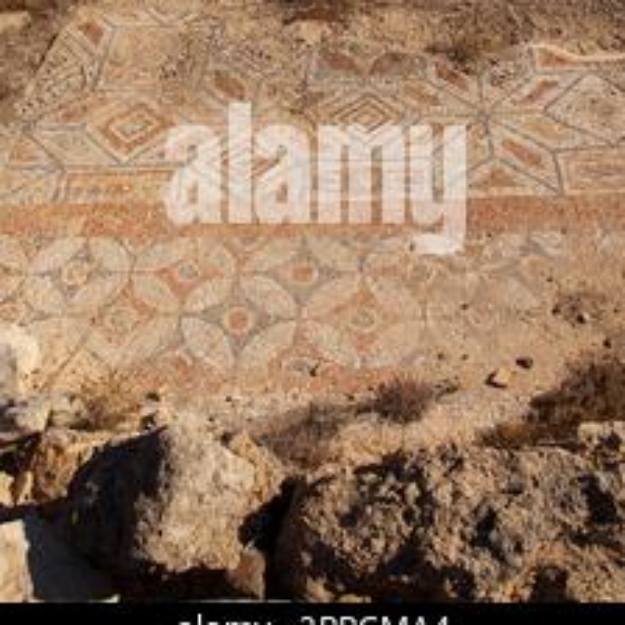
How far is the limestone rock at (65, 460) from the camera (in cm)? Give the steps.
Edges: (14, 502), (108, 436)
True size: about 31.4 cm
Size in the image = sqrt((108 - 14)^2 + (502 - 436)^2) = 115 px
Focal length: about 1030 px
Depth = focal length * true size / size in the image = 1030 * 31.4 / 115 = 281.2 cm
